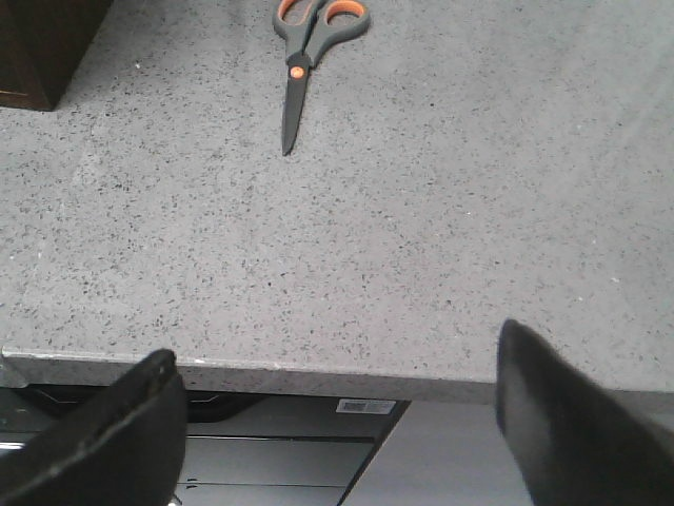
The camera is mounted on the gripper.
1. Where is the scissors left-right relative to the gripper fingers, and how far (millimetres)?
left by 25
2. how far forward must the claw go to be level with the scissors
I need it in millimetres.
355
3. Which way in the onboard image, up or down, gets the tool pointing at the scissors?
up
